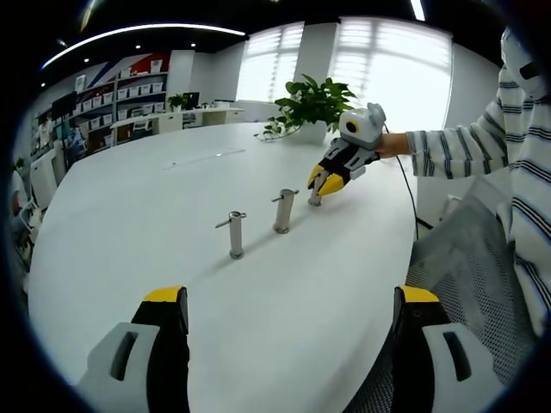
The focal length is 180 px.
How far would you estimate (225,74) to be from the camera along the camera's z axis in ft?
11.449

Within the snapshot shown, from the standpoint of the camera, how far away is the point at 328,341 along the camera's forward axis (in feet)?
0.465

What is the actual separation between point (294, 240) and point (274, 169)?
0.882ft

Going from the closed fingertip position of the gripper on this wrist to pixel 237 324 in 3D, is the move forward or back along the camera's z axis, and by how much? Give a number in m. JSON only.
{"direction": "forward", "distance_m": 0.029}

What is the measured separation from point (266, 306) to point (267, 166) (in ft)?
1.299

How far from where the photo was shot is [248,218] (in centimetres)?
29.0

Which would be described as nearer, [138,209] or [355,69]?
[138,209]

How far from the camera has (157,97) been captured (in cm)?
308.8

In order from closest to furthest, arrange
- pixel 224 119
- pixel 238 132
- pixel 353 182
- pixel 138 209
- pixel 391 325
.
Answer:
pixel 391 325 → pixel 138 209 → pixel 353 182 → pixel 238 132 → pixel 224 119

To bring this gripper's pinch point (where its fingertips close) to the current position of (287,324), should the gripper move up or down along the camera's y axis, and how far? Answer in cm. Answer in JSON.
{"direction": "down", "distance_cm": 5.5}

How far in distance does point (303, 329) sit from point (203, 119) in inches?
168.69

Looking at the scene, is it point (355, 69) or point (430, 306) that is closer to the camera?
point (430, 306)

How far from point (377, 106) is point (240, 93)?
417.0cm

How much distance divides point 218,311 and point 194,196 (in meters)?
0.232

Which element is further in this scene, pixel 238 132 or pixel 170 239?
pixel 238 132

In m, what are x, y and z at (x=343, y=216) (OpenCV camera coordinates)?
(0.107, 0.013, 0.338)

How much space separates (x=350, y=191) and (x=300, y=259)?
0.277 m

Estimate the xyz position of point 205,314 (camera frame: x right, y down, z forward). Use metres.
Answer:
(-0.081, 0.104, 0.146)

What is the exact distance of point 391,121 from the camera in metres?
1.871

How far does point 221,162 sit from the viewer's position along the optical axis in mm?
482

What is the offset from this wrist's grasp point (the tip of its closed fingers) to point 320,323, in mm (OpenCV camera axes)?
(31, 58, 44)

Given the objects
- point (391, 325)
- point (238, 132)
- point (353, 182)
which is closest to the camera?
point (391, 325)

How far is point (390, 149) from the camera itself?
30.4 centimetres

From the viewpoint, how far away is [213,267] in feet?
0.648

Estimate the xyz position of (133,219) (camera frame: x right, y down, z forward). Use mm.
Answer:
(-261, 17, 227)

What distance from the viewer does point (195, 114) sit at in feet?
11.291

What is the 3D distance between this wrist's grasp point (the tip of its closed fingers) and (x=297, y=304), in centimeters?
7.5
